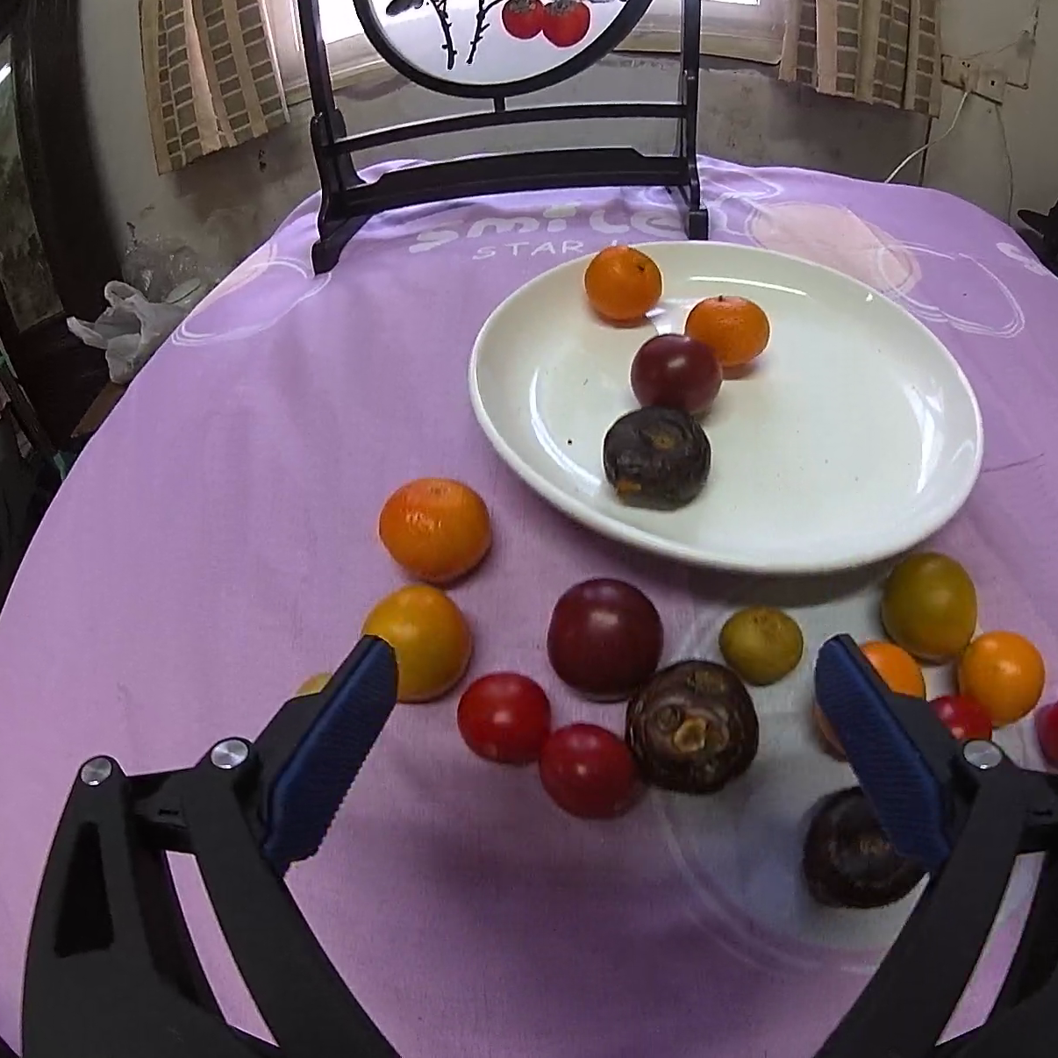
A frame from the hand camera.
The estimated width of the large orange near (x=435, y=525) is 4.1 centimeters.
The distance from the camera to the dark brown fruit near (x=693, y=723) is 14.8 centimeters.
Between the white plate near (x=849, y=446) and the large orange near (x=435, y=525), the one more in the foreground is the large orange.
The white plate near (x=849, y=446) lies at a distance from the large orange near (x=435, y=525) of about 19.1 centimeters.
